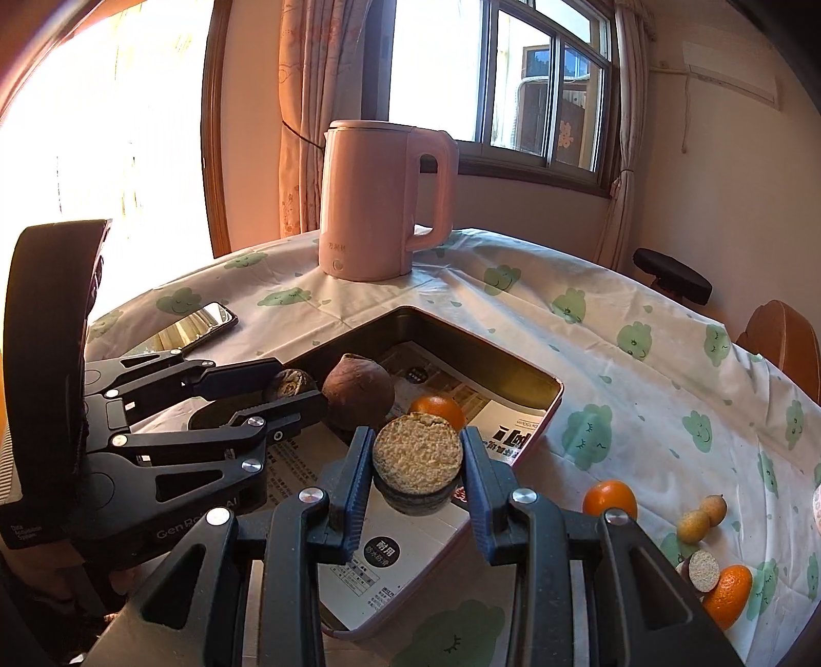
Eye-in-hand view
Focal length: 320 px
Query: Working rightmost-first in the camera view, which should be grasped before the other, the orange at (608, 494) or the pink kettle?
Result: The orange
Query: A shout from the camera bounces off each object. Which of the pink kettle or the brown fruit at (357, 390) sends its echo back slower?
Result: The pink kettle
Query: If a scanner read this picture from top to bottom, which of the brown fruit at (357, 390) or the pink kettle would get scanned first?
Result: The pink kettle
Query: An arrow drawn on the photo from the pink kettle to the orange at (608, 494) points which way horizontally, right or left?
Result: Right
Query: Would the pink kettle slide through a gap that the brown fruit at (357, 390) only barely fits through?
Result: No
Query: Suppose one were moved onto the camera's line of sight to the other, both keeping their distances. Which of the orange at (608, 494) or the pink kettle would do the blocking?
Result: The orange
